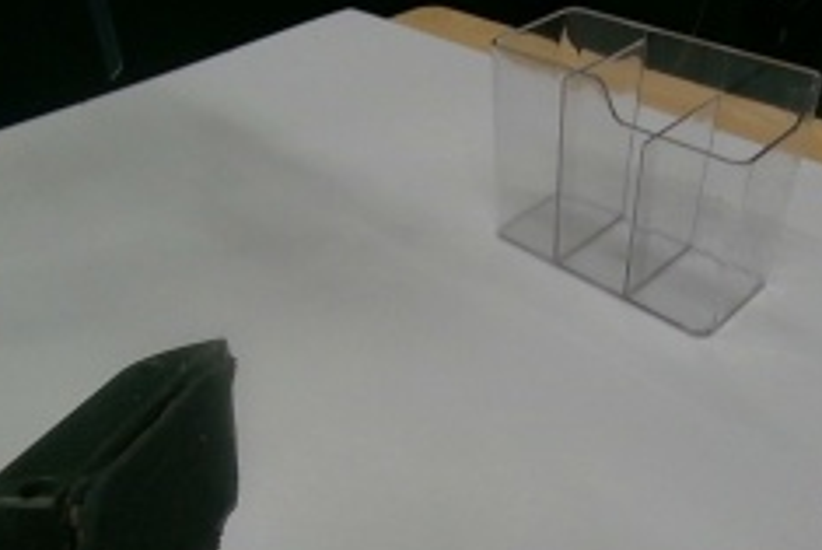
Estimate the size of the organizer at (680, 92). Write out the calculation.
Physical size: about 13.0 cm
Edges: (498, 133), (782, 209)
Apparent size = sqrt((782 - 498)^2 + (209 - 133)^2) = 294 px
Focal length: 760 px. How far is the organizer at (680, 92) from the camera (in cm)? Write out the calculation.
Distance from the camera = focal length * physical size / apparent size = 760 * 13.0 / 294 = 33.6 cm
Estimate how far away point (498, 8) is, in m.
1.476
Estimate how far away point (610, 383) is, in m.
0.318
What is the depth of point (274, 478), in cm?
28.7
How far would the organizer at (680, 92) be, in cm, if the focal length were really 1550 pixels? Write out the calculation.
Distance from the camera = focal length * physical size / apparent size = 1550 * 13.0 / 294 = 68.5 cm
